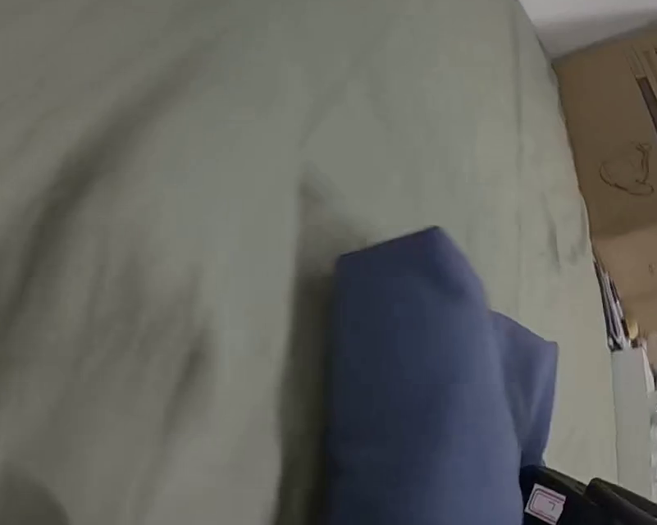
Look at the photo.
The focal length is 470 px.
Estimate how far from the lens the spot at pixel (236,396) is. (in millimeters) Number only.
143
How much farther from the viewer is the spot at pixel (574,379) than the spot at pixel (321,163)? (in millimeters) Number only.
264
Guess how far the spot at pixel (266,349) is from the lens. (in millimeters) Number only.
158
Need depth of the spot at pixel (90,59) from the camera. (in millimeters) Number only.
133
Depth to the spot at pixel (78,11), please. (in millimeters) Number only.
132
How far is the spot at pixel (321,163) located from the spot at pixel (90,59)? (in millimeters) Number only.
108
